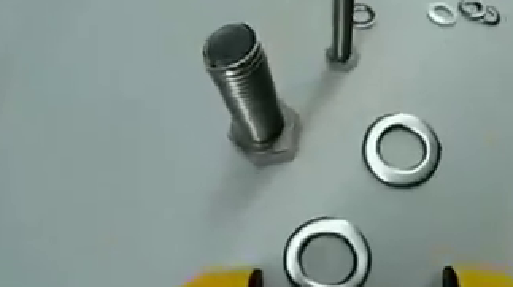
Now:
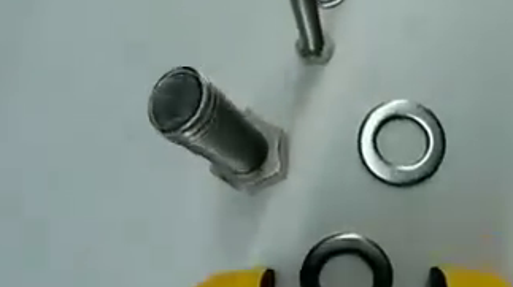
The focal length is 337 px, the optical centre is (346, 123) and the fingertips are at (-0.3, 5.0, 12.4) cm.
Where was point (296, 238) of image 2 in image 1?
[289, 216]
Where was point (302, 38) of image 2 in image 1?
[333, 45]
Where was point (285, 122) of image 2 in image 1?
[302, 112]
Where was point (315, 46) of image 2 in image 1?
[343, 54]
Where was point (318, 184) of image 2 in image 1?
[321, 171]
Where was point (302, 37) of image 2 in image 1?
[334, 43]
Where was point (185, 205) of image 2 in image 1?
[193, 165]
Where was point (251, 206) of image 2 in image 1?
[256, 179]
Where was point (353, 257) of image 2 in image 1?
[336, 241]
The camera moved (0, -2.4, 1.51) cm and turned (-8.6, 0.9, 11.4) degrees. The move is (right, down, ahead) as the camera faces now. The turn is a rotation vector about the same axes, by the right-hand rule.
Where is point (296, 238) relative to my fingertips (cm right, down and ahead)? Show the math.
Same point in image 1: (289, 216)
Lens distortion: small
Corrected for the turn = (289, 216) rotated by (8.6, -0.9, -11.4) degrees = (299, 173)
Shift in y = 173 - 238 = -65 px
Pixels from centre = 173 - 123 = 50 px
Depth = (focal length * move down - pixels from centre * move ahead) / shift = (337 * (-2.4) - 50 * 1.51) / (-65) = (-808.8 - 75.5) / (-65) = -884.3 / (-65) = 13.6 cm
Right of the camera ≈ -2.1 cm
Down from the camera ≈ 4.9 cm
From the fingertips = (right, down, depth) - fingertips = (-2.1, 4.9, 13.6) - (-0.3, 5.0, 12.4) = (-1.8, -0.1, 1.2) cm
Would the fingertips close on that exact spot? maybe
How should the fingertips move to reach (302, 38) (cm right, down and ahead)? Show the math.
Same point in image 1: (333, 45)
Lens distortion: small
Corrected for the turn = (333, 45) rotated by (8.6, -0.9, -11.4) degrees = (306, -5)
Shift in y = -5 - 38 = -43 px
Pixels from centre = -5 - 123 = -128 px
Depth = (focal length * move down - pixels from centre * move ahead) / shift = (337 * (-2.4) - (-128) * 1.51) / (-43) = (-808.8 - (-193.28)) / (-43) = -615.52 / (-43) = 14.3 cm
Right of the camera = (x - centre x) * depth / focal length = (302 - 346) * 14.3 / 337 = -1.9 cm
Down from the camera = (y - centre y) * depth / focal length = (38 - 123) * 14.3 / 337 = -3.6 cm
From the fingertips = (right, down, depth) - fingertips = (-1.9, -3.6, 14.3) - (-0.3, 5.0, 12.4) = (-1.6, -8.6, 1.9) cm
Would the fingertips close on that exact spot? no
